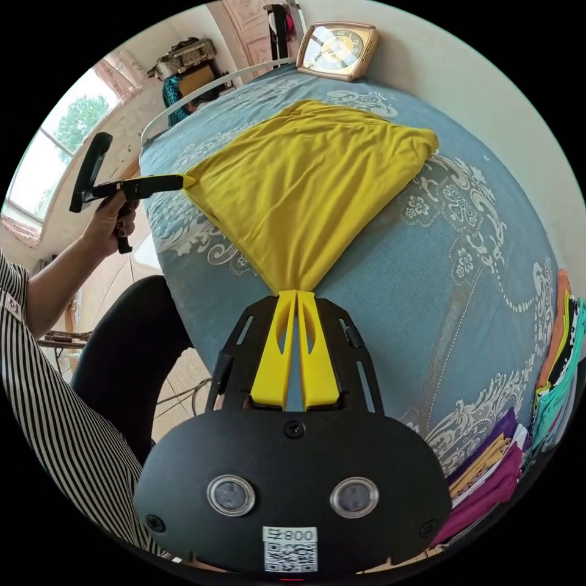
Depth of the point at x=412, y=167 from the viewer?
214 mm
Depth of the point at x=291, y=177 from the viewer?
233 mm
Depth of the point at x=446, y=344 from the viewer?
179 mm
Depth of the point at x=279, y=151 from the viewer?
245 mm
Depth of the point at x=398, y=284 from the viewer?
203 mm
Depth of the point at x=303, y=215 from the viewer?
221 mm
